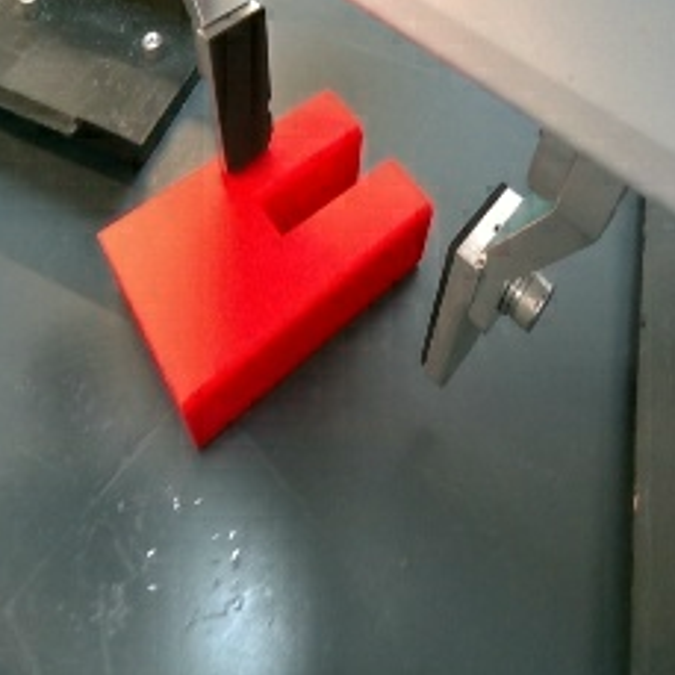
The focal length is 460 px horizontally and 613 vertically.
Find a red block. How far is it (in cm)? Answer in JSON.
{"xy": [231, 284], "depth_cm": 14.8}
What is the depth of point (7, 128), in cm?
21.2
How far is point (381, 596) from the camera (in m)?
0.13
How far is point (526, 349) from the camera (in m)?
0.17
